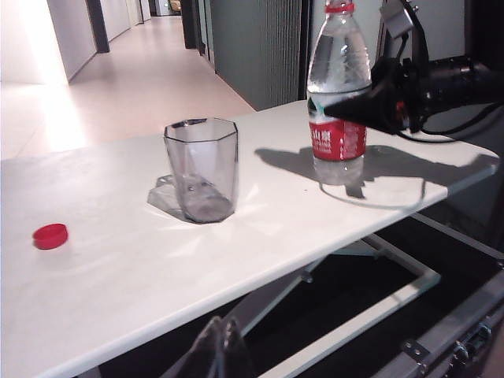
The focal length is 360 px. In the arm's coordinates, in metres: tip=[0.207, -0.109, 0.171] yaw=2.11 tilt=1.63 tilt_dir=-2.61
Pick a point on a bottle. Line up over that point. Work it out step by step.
Bottle: at (338, 142)
Spot straight below the gripper: below the image
Gap right in the image ≈ 0.103 m
Gap up in the image ≈ 0.365 m
Image right, in the arm's axes = (cos(yaw), sin(yaw)) = (cos(2.11), sin(2.11)) = (-0.513, 0.858)
Image up, in the arm's axes = (-sin(yaw), cos(yaw)) = (-0.858, -0.513)
Move = gap right × image right + gap up × image up = 0.103 × (-0.513, 0.858) + 0.365 × (-0.858, -0.513) = (-0.366, -0.099) m
New position = tip + move = (0.207, -0.109) + (-0.366, -0.099) = (-0.159, -0.208) m
Length of the move = √((-0.366)² + (-0.099)²) = 0.379 m
Lined up before moving (within 0.02 m)? 0.379 ≥ 0.02, so no
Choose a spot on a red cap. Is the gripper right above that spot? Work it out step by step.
Red cap: at (50, 235)
Spot straight below the gripper: below the image
Gap right in the image ≈ -0.218 m
Gap up in the image ≈ 0.249 m
Image right, in the arm's axes = (cos(yaw), sin(yaw)) = (cos(2.11), sin(2.11)) = (-0.513, 0.858)
Image up, in the arm's axes = (-sin(yaw), cos(yaw)) = (-0.858, -0.513)
Move = gap right × image right + gap up × image up = -0.218 × (-0.513, 0.858) + 0.249 × (-0.858, -0.513) = (-0.102, -0.315) m
New position = tip + move = (0.207, -0.109) + (-0.102, -0.315) = (0.105, -0.424) m
Length of the move = √((-0.102)² + (-0.315)²) = 0.331 m
Lined up (within 0.02 m)? 0.331 ≥ 0.02, so no
